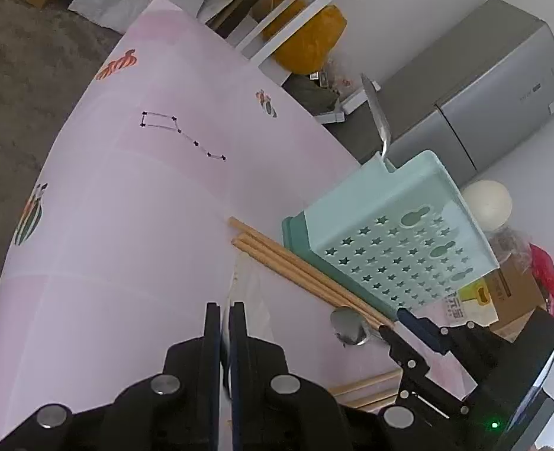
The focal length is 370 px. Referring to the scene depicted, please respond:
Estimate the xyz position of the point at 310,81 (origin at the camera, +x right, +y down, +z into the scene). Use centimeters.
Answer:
(19.5, -76.8, 185.1)

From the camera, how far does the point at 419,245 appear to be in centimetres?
29.0

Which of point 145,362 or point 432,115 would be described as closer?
point 145,362

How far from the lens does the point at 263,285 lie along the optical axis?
0.823 feet

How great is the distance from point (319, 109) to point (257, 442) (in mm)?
2175

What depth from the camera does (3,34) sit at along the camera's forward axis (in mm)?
721

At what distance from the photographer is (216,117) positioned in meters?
0.332

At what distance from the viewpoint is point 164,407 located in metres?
0.072

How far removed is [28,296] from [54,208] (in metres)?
0.058

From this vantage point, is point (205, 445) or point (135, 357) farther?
point (135, 357)

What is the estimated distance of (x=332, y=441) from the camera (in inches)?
2.48

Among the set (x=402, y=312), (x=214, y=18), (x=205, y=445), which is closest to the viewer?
(x=205, y=445)

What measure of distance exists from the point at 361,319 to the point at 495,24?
7.246 feet

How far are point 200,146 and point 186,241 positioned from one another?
0.099 metres

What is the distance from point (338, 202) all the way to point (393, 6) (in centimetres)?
216.4

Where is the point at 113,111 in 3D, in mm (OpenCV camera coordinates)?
(-122, -88, 248)

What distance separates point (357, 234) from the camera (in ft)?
0.901

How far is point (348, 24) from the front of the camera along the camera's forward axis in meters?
1.947

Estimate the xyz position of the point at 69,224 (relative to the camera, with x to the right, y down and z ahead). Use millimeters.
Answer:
(-111, -1, 173)

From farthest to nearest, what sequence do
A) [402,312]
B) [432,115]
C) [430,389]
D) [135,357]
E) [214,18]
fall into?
[432,115] > [214,18] > [402,312] > [430,389] > [135,357]

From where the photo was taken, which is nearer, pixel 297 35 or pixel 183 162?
pixel 183 162

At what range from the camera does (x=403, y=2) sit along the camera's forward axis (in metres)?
1.843

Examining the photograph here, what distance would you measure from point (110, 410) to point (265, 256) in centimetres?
19.9
